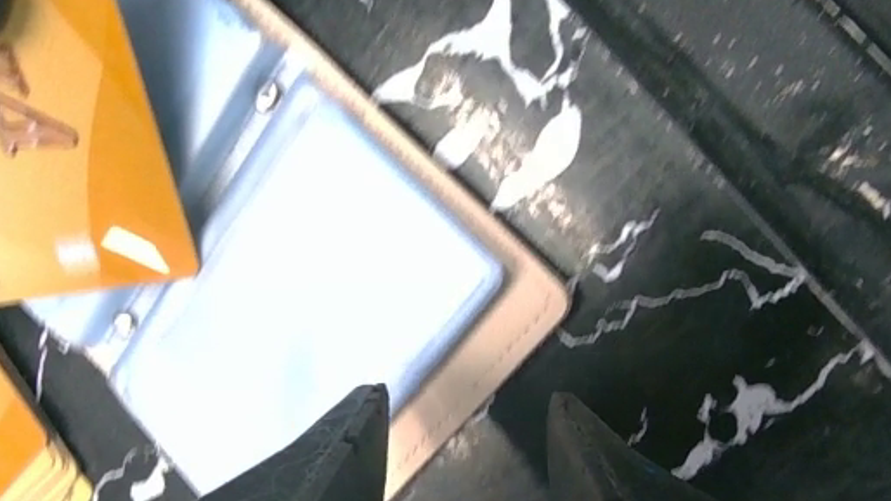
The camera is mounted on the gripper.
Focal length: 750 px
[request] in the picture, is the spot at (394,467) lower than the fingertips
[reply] Yes.
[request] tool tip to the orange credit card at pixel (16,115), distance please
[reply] Around 11.0 cm to the orange credit card at pixel (16,115).
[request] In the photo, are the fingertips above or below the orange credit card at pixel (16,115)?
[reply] In the photo, the fingertips are below the orange credit card at pixel (16,115).
